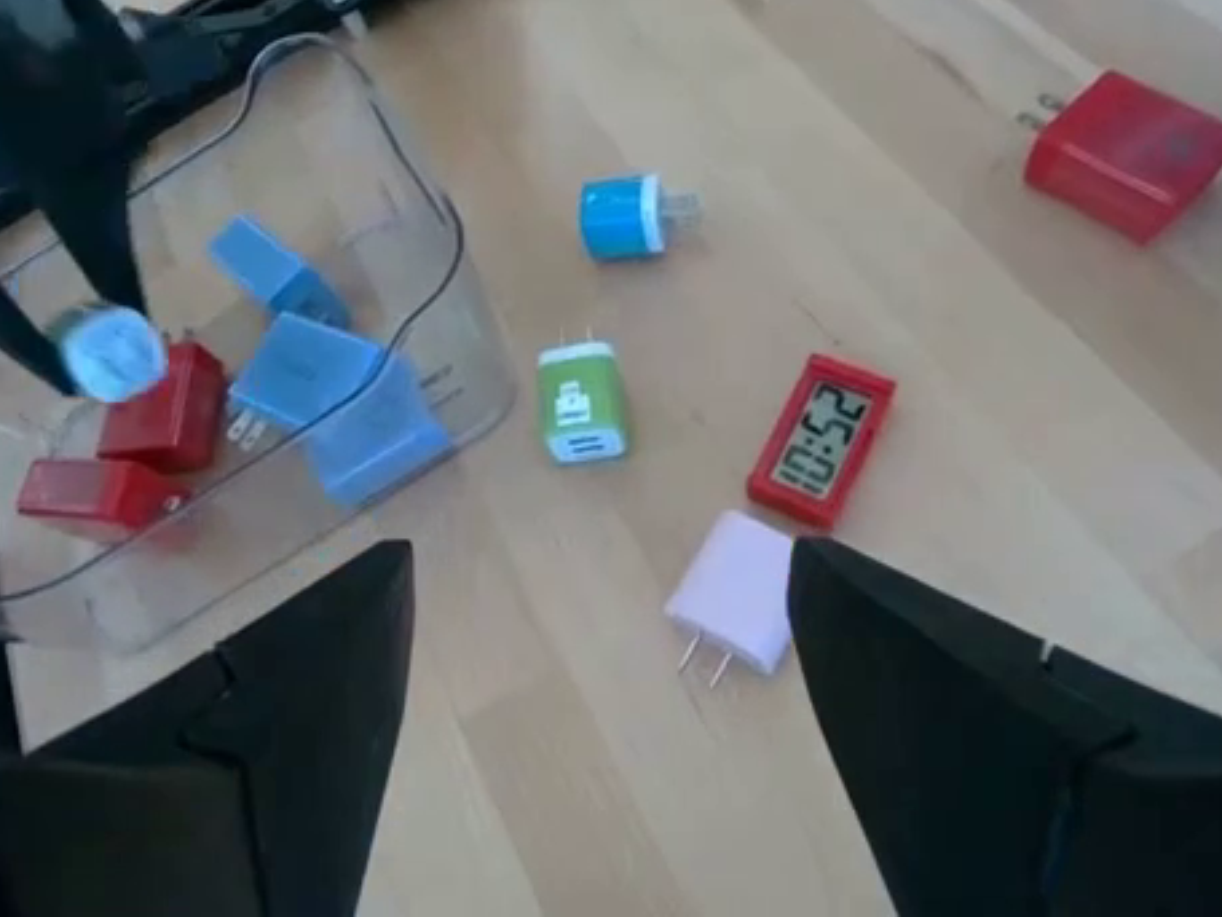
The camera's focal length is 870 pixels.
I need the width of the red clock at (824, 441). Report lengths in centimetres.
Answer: I'd estimate 3.5 cm.
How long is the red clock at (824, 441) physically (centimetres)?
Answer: Estimated 6.5 cm.
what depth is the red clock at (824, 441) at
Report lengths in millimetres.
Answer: 333 mm, roughly.
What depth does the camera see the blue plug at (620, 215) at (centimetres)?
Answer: The camera is 38.4 cm from the blue plug at (620, 215).
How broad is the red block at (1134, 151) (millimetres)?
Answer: Approximately 60 mm.
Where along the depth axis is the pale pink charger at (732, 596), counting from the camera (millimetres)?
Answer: The depth is 305 mm.
